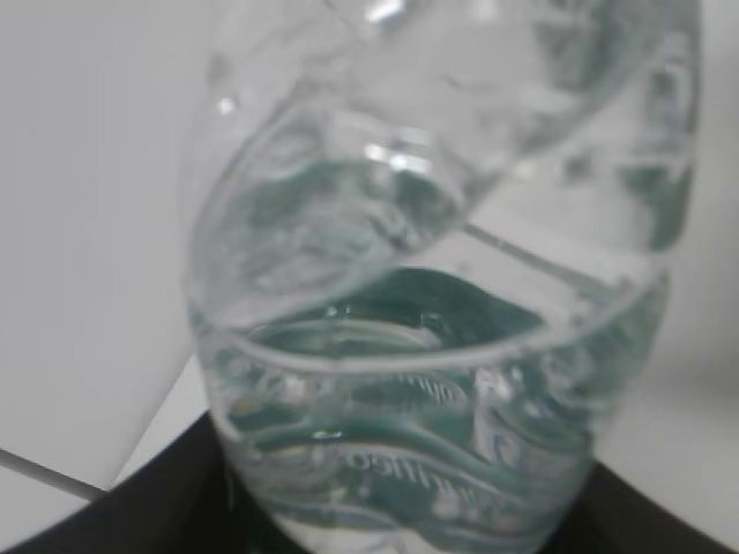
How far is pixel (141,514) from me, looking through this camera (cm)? 7.2 centimetres.
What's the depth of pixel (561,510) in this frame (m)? The camera is 0.080 metres from pixel (561,510).
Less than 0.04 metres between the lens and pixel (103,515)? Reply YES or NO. NO
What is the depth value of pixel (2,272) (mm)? 333 millimetres, roughly.
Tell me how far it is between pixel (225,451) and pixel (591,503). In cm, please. They're about 5.4 centimetres apart.
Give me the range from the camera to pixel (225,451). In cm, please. I'd estimate 9.0 centimetres.
